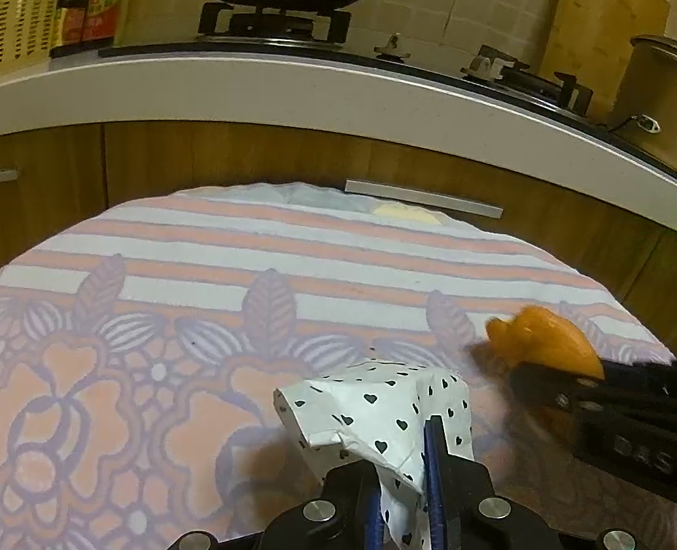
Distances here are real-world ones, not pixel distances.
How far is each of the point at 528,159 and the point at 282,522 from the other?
334 mm

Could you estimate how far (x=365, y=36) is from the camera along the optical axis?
2.441 feet

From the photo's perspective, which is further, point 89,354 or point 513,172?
point 513,172

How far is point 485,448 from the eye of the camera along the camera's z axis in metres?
0.15

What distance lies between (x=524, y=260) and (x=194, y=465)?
26.6cm

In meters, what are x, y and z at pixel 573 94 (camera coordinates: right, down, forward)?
(0.382, -0.330, 0.557)

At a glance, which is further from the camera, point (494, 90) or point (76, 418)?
point (494, 90)

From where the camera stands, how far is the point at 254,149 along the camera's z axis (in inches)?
12.46

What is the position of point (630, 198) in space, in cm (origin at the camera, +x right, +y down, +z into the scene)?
(28.8, -9.0, 32.4)

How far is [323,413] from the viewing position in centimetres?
9.2

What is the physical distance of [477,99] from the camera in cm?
29.2

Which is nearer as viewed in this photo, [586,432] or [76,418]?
[586,432]

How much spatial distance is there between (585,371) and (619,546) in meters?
0.12

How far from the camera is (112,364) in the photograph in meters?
0.16

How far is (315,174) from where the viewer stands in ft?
1.09

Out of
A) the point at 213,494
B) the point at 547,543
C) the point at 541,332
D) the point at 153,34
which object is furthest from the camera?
the point at 153,34

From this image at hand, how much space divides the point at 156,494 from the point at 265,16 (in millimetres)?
575

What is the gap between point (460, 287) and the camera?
251 mm

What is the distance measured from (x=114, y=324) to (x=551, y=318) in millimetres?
213

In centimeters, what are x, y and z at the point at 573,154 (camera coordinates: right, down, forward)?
(20.2, -11.6, 30.4)

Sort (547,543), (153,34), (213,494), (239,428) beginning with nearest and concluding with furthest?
1. (547,543)
2. (213,494)
3. (239,428)
4. (153,34)

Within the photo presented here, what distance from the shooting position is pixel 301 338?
0.19 metres

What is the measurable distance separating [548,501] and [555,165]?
0.29m
